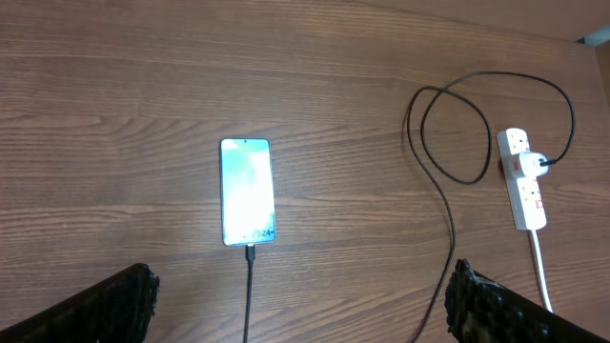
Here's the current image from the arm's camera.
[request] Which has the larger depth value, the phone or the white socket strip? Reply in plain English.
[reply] Comparing the phone with the white socket strip, the object at greater depth is the white socket strip.
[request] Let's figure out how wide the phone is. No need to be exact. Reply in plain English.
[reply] In reality, the phone is 3 inches wide.
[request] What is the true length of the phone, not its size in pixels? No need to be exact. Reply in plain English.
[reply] The span of the phone along its longest direction is 6 inches.
